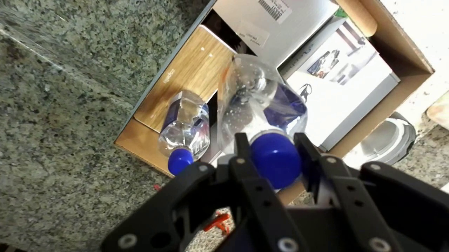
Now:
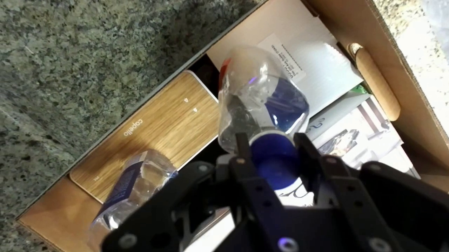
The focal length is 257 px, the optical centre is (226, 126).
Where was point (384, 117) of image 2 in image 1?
[360, 35]
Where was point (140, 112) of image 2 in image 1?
[171, 64]
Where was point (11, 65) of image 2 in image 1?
[69, 44]
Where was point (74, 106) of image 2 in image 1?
[120, 67]
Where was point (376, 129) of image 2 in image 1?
[353, 46]
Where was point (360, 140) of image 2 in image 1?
[341, 58]
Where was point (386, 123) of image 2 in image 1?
[362, 40]
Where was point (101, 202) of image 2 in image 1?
[158, 132]
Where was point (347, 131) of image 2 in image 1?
[329, 52]
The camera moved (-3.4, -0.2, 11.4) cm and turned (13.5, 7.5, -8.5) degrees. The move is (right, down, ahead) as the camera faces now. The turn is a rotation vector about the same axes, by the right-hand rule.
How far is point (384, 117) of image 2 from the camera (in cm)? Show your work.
In image 1: (360, 35)
Lens distortion: small
Without the rotation = (360, 35) rotated by (-13.5, -7.5, 8.5) degrees = (321, 118)
Disparity in x = 321 − 384 = -63 px
Pixels from centre = 321 − 226 = 95 px
Depth = (focal length × move right − pixels from centre × move ahead) / disparity = (257 × (-3.4) − 95 × 11.4) / (-63) = (-873.8 − 1083) / (-63) = -1956.8 / (-63) = 31.1 cm
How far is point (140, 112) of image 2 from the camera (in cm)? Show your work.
In image 1: (171, 64)
Lens distortion: small
Without the rotation = (171, 64) rotated by (-13.5, -7.5, 8.5) degrees = (142, 115)
Disparity in y = 115 − 112 = 3 px, too small to triangulate
Depth ≈ 31.6 cm
